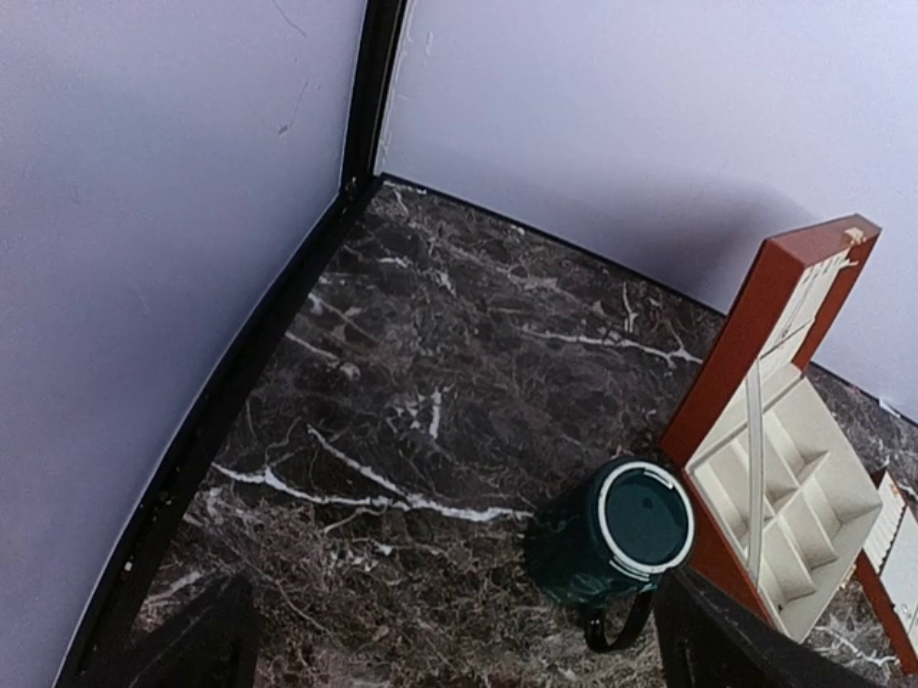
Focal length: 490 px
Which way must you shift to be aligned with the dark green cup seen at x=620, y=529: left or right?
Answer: Right.
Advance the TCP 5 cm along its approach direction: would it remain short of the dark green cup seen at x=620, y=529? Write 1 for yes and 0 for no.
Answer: 1
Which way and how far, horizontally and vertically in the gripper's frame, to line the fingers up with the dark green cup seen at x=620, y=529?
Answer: 9.3 cm to the right and 10.7 cm down.
